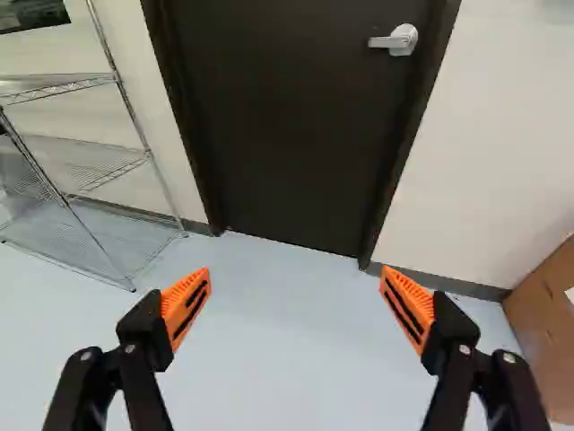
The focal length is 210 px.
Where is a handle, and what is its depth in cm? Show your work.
Location: (391, 40)
Edges: (369, 39), (417, 39)
Span in the image = 417 - 369 = 48 px
True span ≈ 14.2 cm
Distance from the camera = focal length · true span / span in the image = 210 · 14.2 / 48 = 62.1 cm
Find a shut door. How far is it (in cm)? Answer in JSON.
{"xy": [278, 135], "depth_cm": 95.4}
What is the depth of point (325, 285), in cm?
111.4
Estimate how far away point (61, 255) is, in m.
1.215
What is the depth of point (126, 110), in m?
1.003
